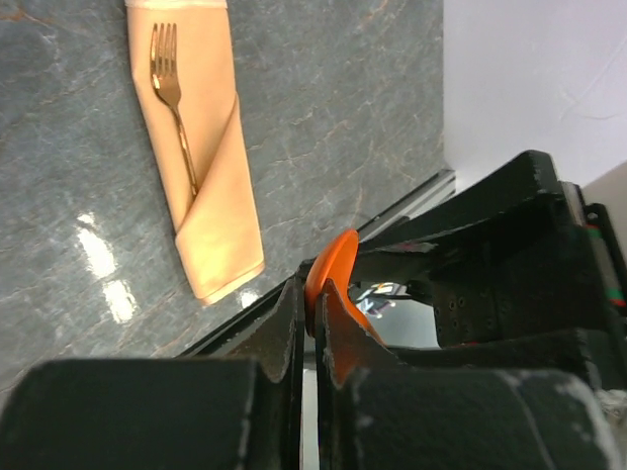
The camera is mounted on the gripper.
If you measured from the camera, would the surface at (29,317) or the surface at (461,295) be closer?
Going with the surface at (461,295).
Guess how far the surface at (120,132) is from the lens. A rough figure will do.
The camera is 307 millimeters from the surface at (120,132).
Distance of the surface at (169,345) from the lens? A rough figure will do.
Looks like 378 millimeters.
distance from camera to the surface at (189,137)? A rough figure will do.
About 338 millimeters.
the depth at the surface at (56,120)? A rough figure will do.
It's about 273 millimeters away.
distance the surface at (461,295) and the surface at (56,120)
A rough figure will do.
That's roughly 285 millimeters.
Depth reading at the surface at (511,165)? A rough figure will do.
I'd estimate 157 millimeters.
